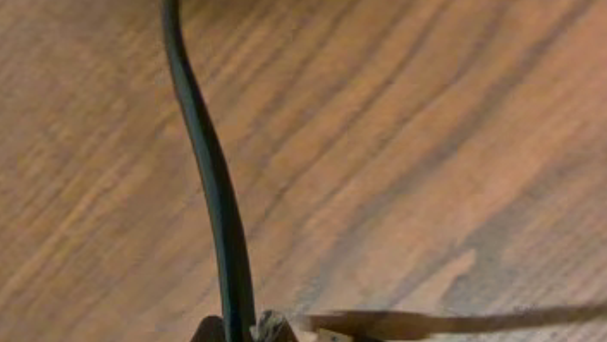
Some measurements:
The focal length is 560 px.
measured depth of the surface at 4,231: 202 millimetres
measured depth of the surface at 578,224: 190 millimetres
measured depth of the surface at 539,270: 192 millimetres
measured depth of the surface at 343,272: 195 millimetres
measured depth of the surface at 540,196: 190 millimetres
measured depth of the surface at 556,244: 191 millimetres
